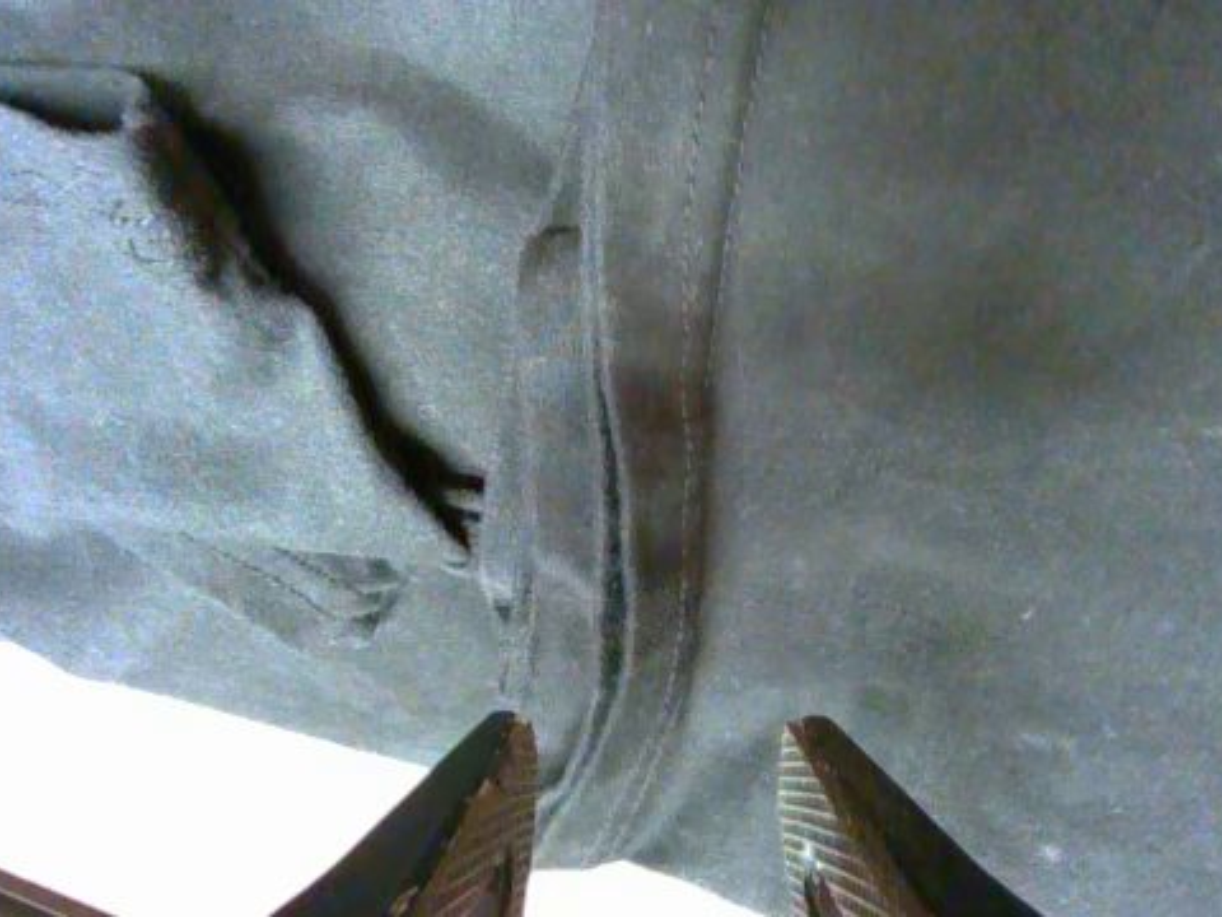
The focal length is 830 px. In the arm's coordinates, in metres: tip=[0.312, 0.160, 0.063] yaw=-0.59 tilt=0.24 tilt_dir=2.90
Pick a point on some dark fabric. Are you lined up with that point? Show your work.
Dark fabric: at (920, 317)
Spot straight below the gripper: (724, 515)
Error right in the image ≈ 0.026 m
Error up in the image ≈ 0.037 m
Image right, in the arm's axes = (cos(yaw), sin(yaw)) = (cos(-0.59), sin(-0.59)) = (0.831, -0.556)
Image up, in the arm's axes = (-sin(yaw), cos(yaw)) = (0.556, 0.831)
Move = error right × image right + error up × image up = 0.026 × (0.831, -0.556) + 0.037 × (0.556, 0.831) = (0.042, 0.016) m
Target = tip + move = (0.312, 0.160) + (0.042, 0.016) = (0.354, 0.176) m
Distance to move = √(0.042² + 0.016²) = 0.045 m
Lined up (within 0.02 m)? 0.045 ≥ 0.02, so no
